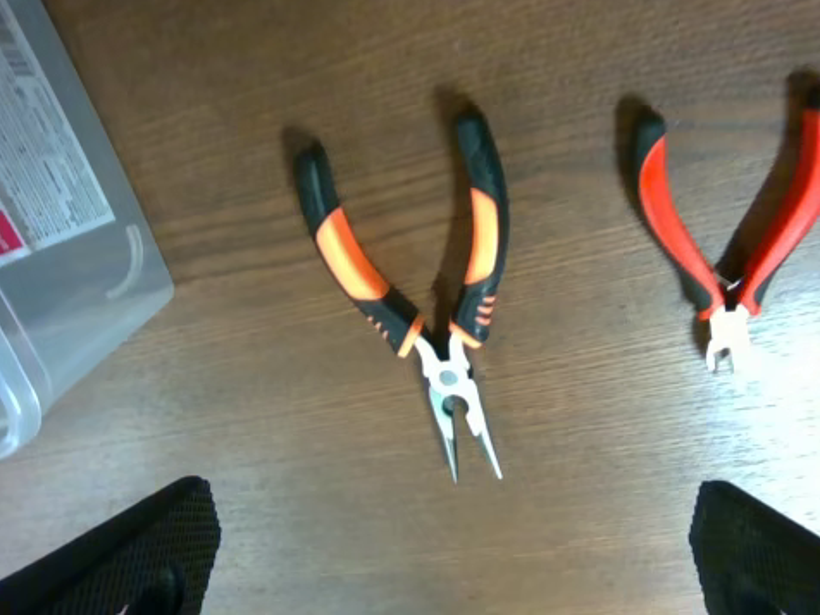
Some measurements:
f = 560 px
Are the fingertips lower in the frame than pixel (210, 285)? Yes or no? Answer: Yes.
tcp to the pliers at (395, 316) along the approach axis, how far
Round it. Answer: 5 in forward.
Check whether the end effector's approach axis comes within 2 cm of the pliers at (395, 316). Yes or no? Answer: no
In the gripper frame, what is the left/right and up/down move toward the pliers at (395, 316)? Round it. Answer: 1 in left / 1 in down.
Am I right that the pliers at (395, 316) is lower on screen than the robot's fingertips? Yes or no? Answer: No.
